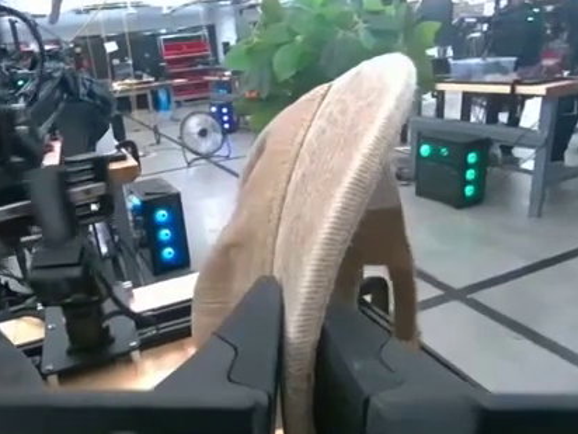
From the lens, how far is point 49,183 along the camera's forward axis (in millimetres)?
320

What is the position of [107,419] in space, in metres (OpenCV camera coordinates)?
(-0.014, 0.015, 0.033)

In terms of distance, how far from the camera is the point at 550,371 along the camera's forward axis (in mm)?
1783

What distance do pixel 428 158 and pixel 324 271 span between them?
3.632 meters

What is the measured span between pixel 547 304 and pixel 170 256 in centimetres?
203.0

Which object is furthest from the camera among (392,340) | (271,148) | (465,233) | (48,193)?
(465,233)

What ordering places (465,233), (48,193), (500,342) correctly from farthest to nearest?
(465,233)
(500,342)
(48,193)

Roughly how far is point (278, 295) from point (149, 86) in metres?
5.144

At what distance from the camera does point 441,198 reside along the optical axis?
352.1cm

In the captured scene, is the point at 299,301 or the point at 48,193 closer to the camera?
the point at 299,301

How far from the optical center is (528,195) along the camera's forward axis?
3575 millimetres

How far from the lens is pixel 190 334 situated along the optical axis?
0.647 metres

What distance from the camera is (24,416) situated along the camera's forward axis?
0.032 meters

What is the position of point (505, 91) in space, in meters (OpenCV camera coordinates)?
(1.371, -0.794, 3.051)

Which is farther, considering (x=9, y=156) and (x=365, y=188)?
(x=9, y=156)

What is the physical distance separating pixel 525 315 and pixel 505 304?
0.110 meters

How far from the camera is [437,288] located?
94.84 inches

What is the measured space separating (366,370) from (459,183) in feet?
11.441

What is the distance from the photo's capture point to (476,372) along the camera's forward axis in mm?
1792

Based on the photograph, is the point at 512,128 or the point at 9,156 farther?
the point at 512,128

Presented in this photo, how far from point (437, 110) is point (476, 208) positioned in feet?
3.032

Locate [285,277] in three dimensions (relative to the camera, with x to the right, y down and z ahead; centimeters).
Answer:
(-0.1, 1.3, 9.6)

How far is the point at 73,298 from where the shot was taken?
0.540 metres
